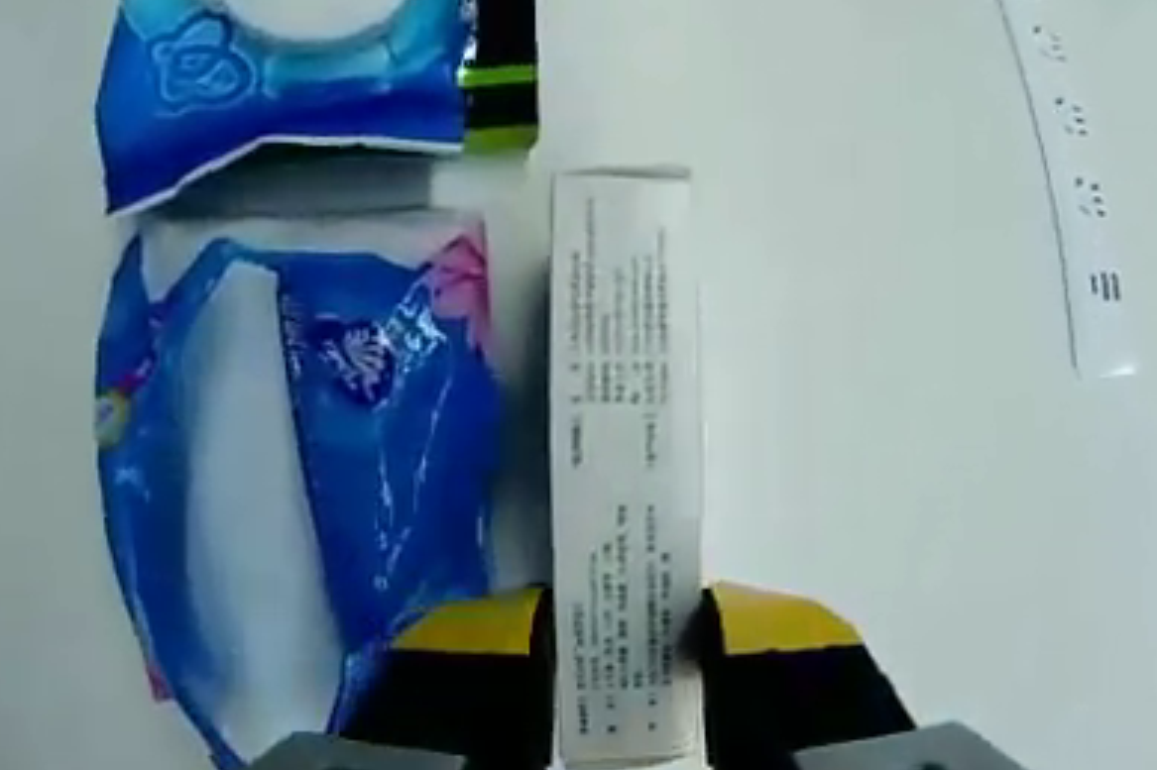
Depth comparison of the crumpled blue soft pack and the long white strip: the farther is the long white strip.
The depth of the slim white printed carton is 4.5in.
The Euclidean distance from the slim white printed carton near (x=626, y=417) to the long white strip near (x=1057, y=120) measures 10.3in.
